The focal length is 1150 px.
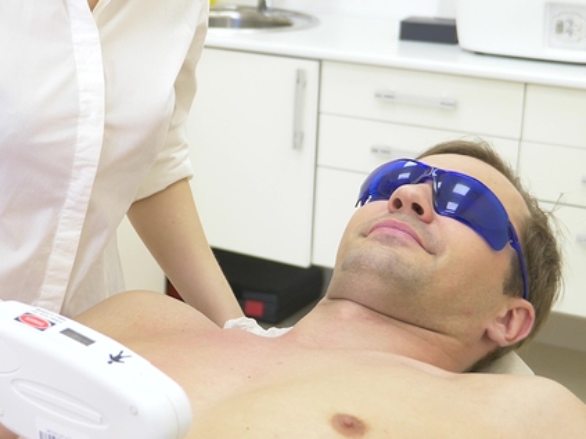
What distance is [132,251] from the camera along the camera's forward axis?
3520 mm

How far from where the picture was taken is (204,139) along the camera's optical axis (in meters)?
3.52

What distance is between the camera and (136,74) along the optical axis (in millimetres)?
1423

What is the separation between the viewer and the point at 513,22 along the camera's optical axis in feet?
10.4

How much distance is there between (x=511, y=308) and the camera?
5.40ft

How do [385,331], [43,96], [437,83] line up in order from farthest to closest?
[437,83] → [385,331] → [43,96]

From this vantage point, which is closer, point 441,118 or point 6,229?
point 6,229

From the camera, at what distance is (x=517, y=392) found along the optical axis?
140cm

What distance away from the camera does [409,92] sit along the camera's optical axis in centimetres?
320

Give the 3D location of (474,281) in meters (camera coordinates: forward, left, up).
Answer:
(1.60, -0.25, -0.09)

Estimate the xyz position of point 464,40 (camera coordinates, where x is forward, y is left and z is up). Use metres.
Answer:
(3.28, -0.48, 0.51)

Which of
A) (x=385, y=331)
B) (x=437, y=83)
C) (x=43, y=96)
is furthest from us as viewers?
(x=437, y=83)

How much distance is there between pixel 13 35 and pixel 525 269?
2.61 feet

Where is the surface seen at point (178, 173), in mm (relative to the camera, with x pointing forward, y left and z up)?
(1672, 169, 67)

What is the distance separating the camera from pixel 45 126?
1.33 meters

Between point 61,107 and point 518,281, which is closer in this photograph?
point 61,107

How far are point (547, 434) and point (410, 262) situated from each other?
1.10 feet

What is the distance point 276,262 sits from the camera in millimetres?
4108

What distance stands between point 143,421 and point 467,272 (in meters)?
0.75

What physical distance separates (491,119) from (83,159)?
6.35 feet

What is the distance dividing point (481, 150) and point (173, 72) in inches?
22.3

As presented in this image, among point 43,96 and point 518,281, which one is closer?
point 43,96

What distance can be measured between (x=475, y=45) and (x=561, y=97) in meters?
0.33
